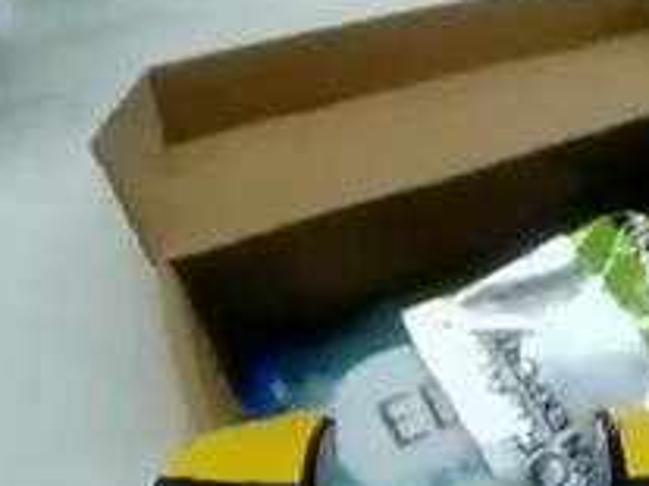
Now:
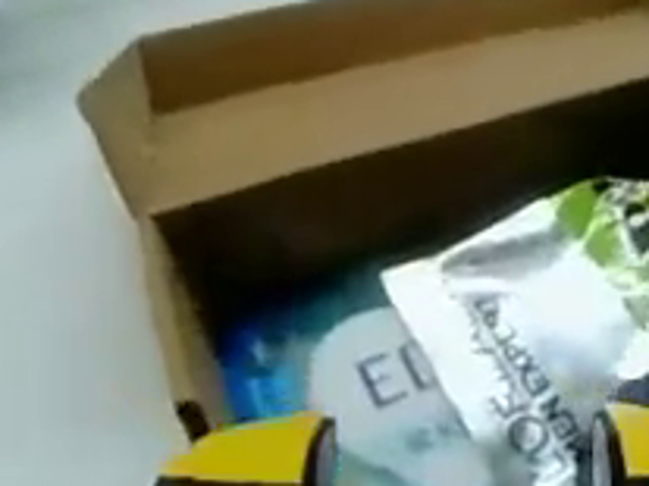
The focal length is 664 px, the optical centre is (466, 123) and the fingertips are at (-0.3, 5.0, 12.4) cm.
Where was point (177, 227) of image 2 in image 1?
[194, 270]
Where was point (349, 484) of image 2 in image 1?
out of view
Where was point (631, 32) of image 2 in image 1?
[645, 57]
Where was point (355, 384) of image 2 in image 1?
[377, 424]
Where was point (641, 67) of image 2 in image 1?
out of view
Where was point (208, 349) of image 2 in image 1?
[227, 388]
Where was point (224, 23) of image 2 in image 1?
[237, 52]
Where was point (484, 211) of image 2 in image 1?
[504, 247]
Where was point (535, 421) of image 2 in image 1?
[556, 458]
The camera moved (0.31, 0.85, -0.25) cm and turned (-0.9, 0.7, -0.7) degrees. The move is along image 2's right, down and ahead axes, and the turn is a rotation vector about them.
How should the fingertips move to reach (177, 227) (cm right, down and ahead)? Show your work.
Same point in image 1: (194, 270)
Lens distortion: too large to triangulate
Estimated depth ~ 18.0 cm
Right of the camera ~ -8.5 cm
Down from the camera ~ 3.0 cm
Offset = (right, down, depth) - fingertips = (-8.5, 3.0, 18.0) - (-0.3, 5.0, 12.4) = (-8.2, -2.0, 5.6) cm
Between the fingers? no
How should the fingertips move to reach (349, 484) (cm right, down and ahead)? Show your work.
Same point in image 1: out of view, so can't triangulate
Estimated depth ~ 17.3 cm
Right of the camera ~ -3.4 cm
Down from the camera ~ 10.7 cm
Offset = (right, down, depth) - fingertips = (-3.4, 10.7, 17.3) - (-0.3, 5.0, 12.4) = (-3.1, 5.7, 4.9) cm
Between the fingers? no
